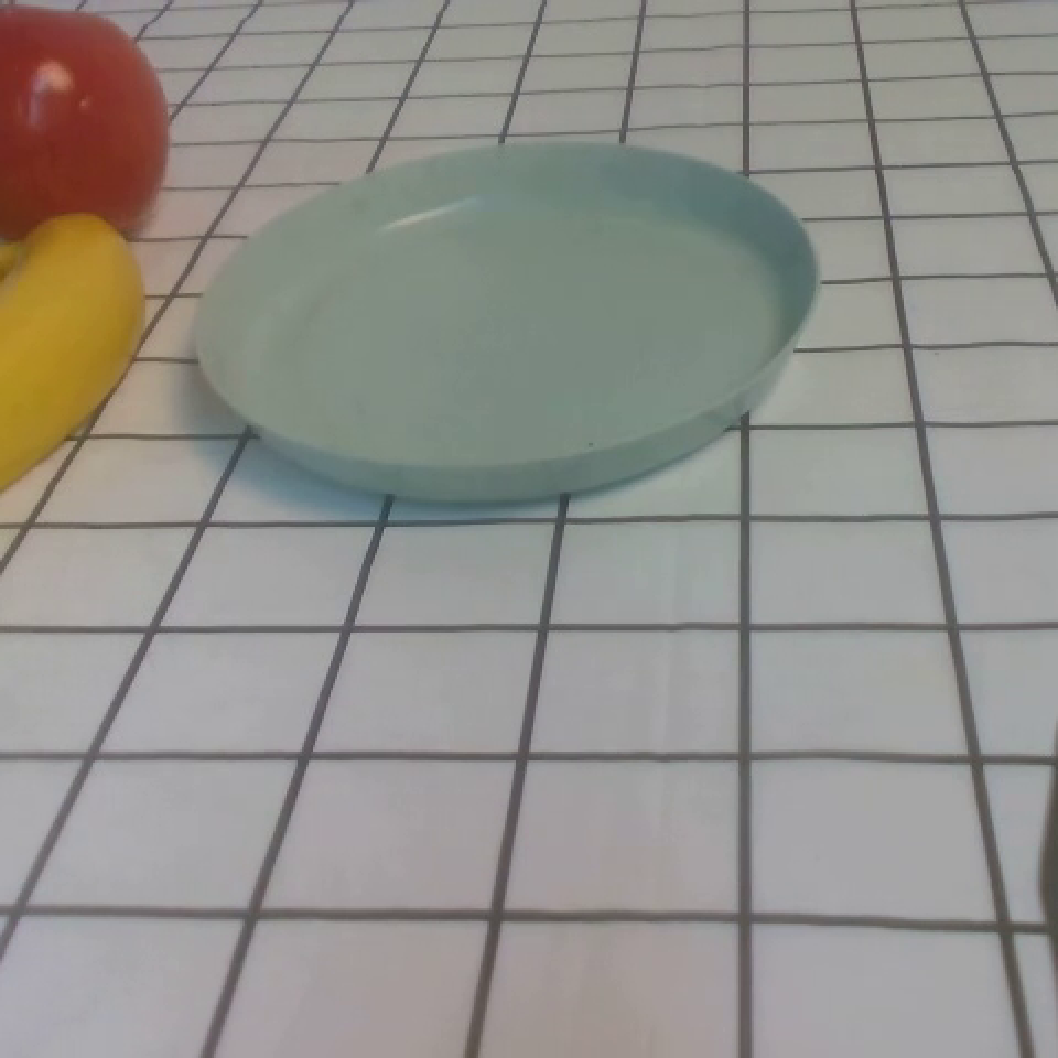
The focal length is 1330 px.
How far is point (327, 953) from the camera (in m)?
0.255
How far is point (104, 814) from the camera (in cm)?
28.4
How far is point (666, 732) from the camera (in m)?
0.291
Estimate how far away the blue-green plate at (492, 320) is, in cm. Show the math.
Real size ≈ 18.1 cm
Edge pixels: (200, 354), (814, 292)
Size in pixels = sqrt((814 - 200)^2 + (354 - 292)^2) = 617 px
Distance from the camera = focal length * real size / size in pixels = 1330 * 18.1 / 617 = 39.0 cm
